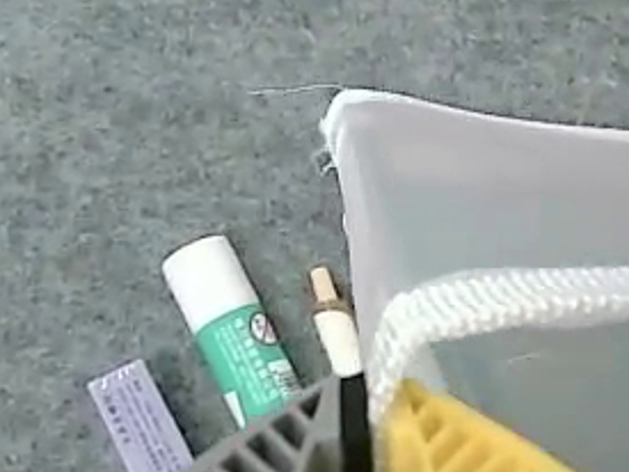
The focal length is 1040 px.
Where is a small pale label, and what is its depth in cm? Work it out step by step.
Location: (140, 425)
Edges: (112, 443), (169, 415)
Span in the image = sqrt((169 - 112)^2 + (443 - 415)^2) = 64 px
Actual span ≈ 1.5 cm
Depth = focal length * actual span / span in the image = 1040 * 1.5 / 64 = 24.4 cm
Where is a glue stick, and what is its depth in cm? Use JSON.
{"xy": [234, 331], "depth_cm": 27.3}
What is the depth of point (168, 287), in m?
0.29
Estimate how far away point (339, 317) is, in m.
0.29
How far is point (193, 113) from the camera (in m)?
0.31
